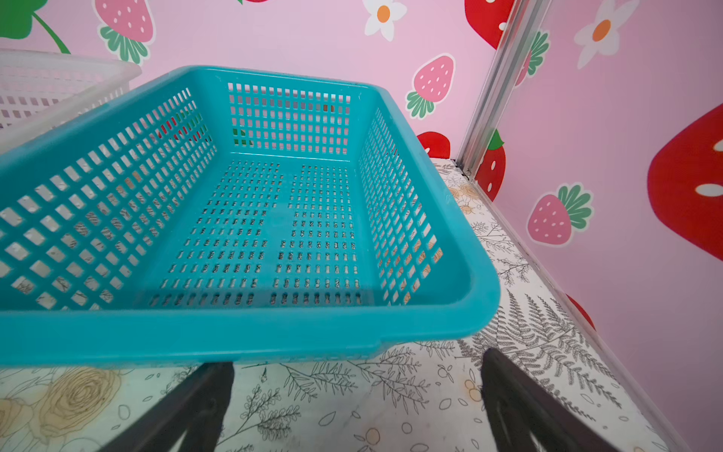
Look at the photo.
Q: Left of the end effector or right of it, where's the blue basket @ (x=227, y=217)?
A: I'd say left.
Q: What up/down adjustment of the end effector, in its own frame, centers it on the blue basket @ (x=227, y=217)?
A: You'd move 1.3in down.
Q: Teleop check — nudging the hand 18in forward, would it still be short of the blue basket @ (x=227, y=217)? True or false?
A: False.
